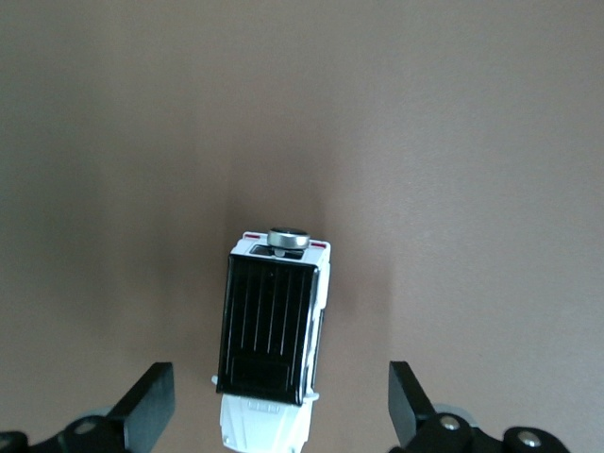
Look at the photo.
Q1. What depth would a depth sensor at the camera report for the spot at pixel x=524, y=72, in meters?
A1. 0.197 m

Q2. Of the two, the jeep and the spot at pixel x=287, y=138, which one is farther back? It may not be in the frame, in which case answer 'NOT_FOUND'.
A2. The spot at pixel x=287, y=138

Q3. From the camera, how far is the spot at pixel x=209, y=429, in meters?
A3. 0.236 m

